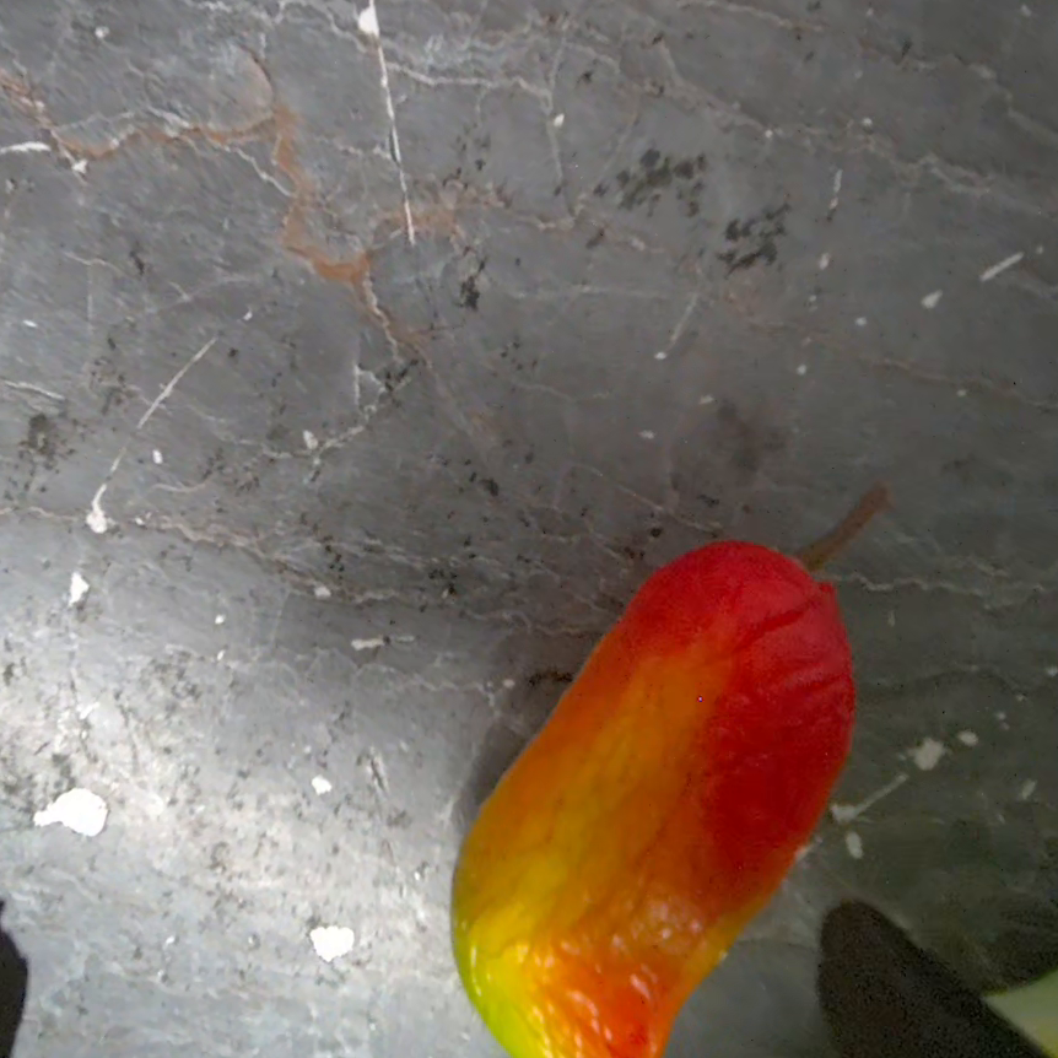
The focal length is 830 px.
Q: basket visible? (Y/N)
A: N
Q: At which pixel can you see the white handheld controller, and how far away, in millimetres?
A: No white handheld controller in view, so I can't say.
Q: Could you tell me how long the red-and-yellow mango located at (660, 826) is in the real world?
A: Somewhere around 98 millimeters.
